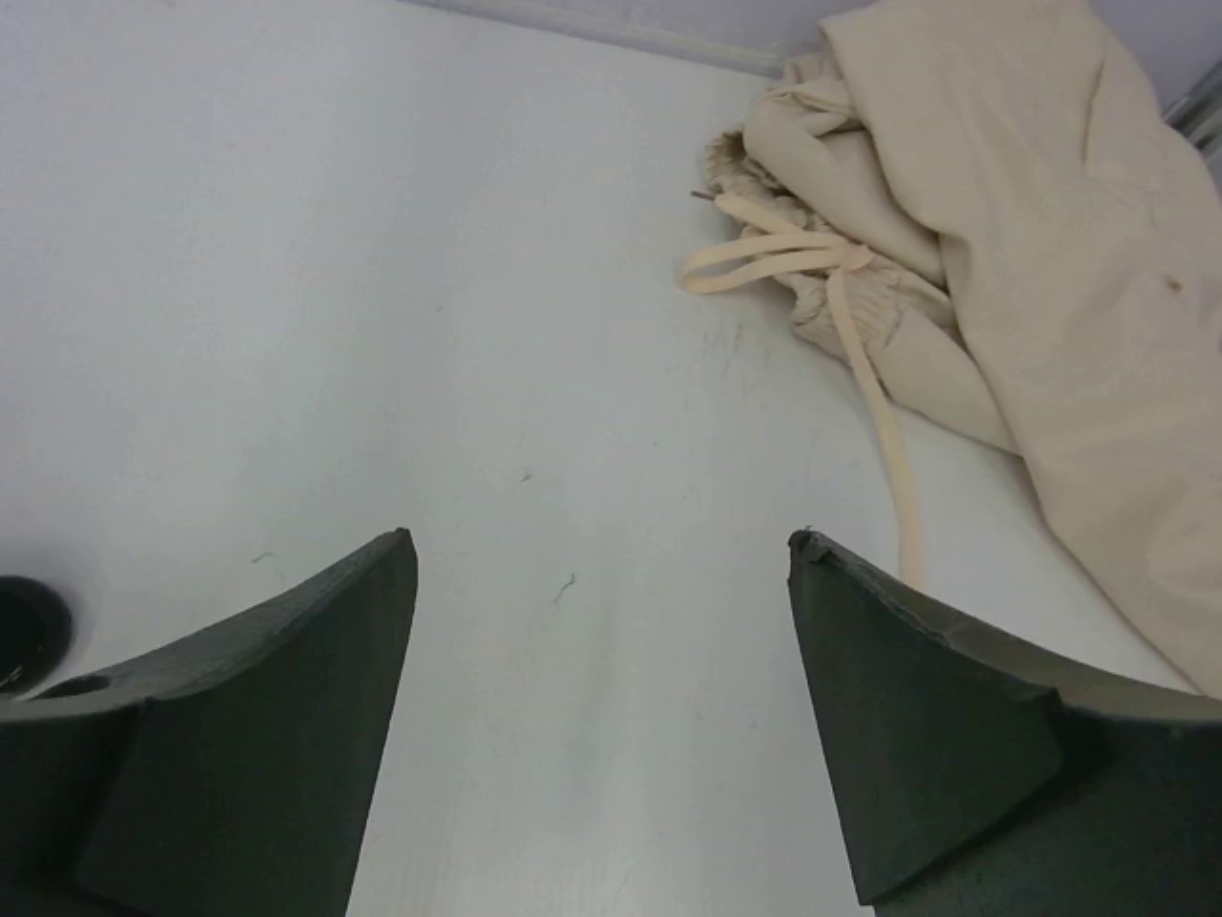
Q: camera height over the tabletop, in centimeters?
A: 33.8
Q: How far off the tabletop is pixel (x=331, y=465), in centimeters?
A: 0.0
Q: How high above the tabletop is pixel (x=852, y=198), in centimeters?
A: 5.3
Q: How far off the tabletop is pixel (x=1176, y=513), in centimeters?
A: 5.6
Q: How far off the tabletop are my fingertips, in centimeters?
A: 19.7
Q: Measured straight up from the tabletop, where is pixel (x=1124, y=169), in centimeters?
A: 6.7
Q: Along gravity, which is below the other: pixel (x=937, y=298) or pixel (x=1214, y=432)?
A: pixel (x=937, y=298)
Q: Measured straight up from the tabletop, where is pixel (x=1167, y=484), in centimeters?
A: 5.9
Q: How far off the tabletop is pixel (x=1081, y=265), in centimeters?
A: 7.5
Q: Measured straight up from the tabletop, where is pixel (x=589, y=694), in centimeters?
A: 0.0
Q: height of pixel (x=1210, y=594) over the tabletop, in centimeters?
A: 4.6
